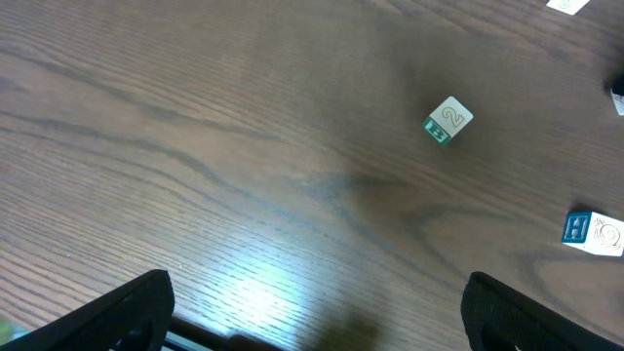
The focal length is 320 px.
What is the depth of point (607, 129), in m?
0.315
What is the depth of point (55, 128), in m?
0.351
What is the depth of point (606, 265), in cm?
29.2
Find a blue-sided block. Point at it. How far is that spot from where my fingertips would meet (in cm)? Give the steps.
Where the fingertips would meet: at (310, 288), depth ≈ 9.5 cm
Blue-sided block: at (577, 220), depth ≈ 28.7 cm
Forward = object depth - fingertip depth = 28.7 - 9.5 = 19.2 cm
Right of the fingertips ≈ 24.3 cm
Down from the fingertips ≈ 0.8 cm
Straight-line distance = √(forward² + right² + down²) = √(19.2² + 24.3² + 0.8²) = 31.0 cm
